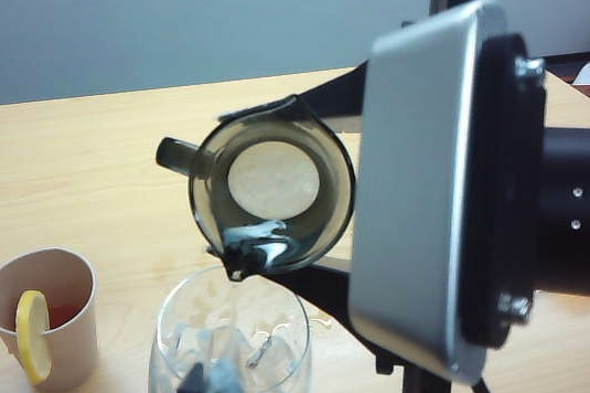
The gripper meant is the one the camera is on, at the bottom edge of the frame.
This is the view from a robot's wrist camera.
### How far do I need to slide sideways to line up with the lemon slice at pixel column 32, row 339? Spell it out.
left: thirteen centimetres

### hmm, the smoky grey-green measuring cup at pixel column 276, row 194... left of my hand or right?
right

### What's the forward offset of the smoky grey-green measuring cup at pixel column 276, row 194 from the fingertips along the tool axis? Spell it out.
ten centimetres

